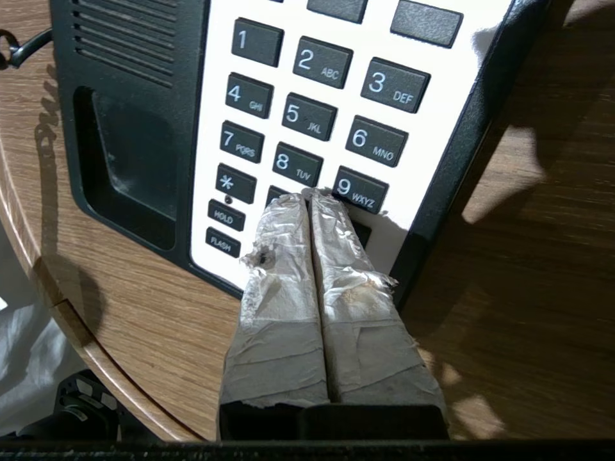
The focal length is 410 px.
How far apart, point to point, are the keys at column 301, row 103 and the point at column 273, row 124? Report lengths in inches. approx 0.4 in
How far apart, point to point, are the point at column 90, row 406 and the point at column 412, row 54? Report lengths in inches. approx 22.4 in
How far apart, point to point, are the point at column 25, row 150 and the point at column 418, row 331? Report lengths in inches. approx 8.9 in
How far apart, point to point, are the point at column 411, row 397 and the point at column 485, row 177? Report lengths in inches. approx 3.4 in
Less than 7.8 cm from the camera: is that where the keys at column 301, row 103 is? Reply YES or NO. NO
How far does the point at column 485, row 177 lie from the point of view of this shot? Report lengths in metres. It's 0.135 m away.
